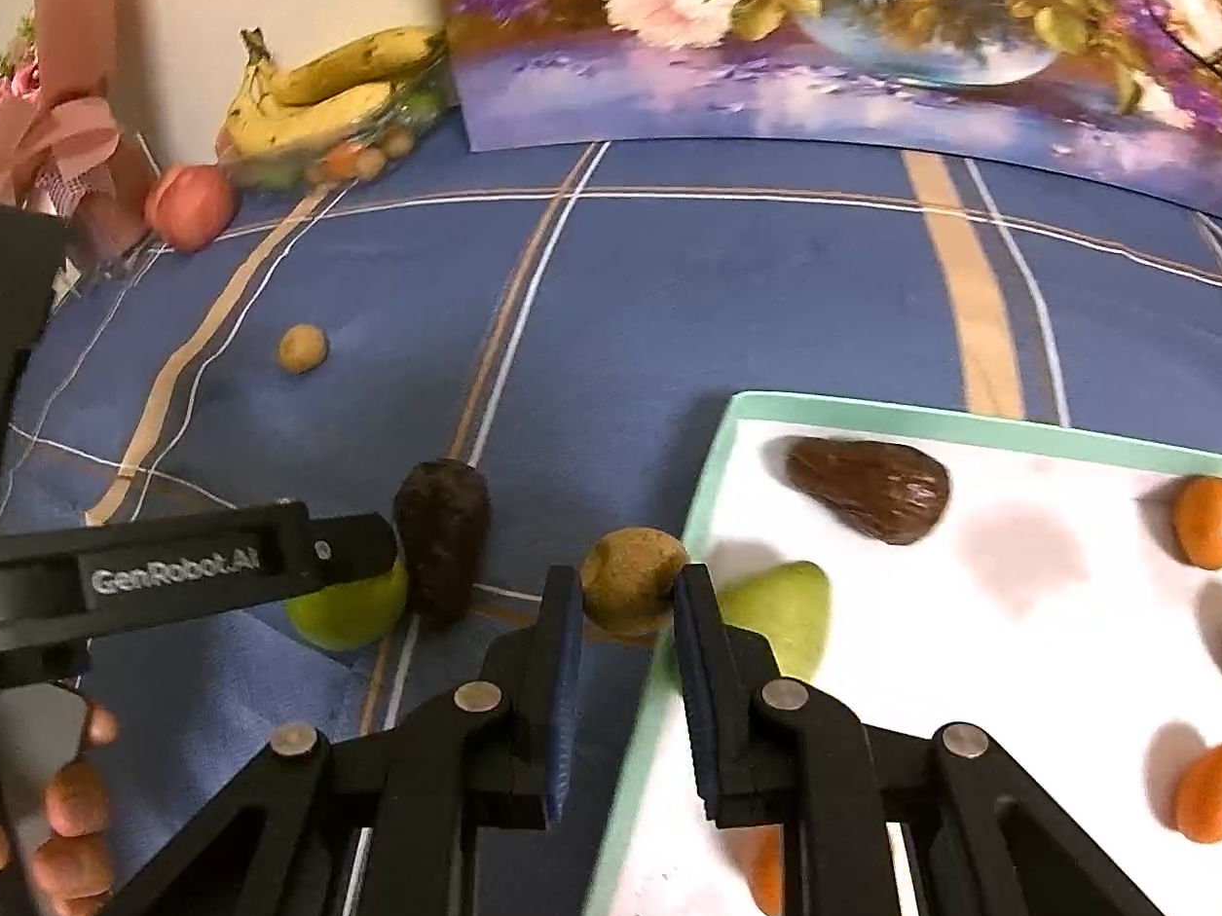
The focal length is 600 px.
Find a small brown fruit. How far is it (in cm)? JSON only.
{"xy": [301, 350], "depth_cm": 26.9}
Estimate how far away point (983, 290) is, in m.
0.23
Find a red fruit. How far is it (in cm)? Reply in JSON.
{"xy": [189, 206], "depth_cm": 37.5}
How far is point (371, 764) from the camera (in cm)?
6.6
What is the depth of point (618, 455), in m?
0.22
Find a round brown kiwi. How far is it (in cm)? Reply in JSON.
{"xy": [628, 604], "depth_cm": 11.8}
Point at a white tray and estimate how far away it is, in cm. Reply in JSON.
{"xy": [1013, 428], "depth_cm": 17.0}
